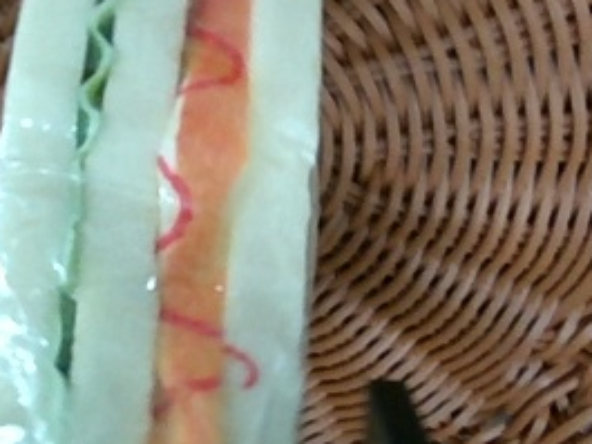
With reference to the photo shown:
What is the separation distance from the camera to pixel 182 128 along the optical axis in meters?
0.131

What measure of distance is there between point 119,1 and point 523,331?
13.5 centimetres

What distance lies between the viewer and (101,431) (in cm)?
12.8

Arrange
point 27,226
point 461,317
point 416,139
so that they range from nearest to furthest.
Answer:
point 27,226 < point 416,139 < point 461,317

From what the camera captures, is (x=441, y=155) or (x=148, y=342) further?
(x=441, y=155)

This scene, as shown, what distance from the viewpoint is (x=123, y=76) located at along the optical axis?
5.17 inches

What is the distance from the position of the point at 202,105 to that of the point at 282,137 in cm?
1.3

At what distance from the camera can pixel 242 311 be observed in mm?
130

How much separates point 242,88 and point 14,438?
62 millimetres

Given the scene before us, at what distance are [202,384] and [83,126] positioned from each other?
0.043 metres

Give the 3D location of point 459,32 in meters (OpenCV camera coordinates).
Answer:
(0.035, -0.041, 0.186)

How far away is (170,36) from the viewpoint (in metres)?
0.133

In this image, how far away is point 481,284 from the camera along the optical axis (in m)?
0.214

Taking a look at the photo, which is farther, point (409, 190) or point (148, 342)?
point (409, 190)

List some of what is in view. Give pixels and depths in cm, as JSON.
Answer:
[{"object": "wrapped sandwich", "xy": [150, 255], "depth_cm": 12.9}]

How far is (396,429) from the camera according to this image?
5.44 inches

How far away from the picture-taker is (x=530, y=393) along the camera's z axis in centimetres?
22.5

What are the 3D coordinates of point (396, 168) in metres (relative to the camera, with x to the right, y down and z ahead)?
(0.023, -0.013, 0.200)
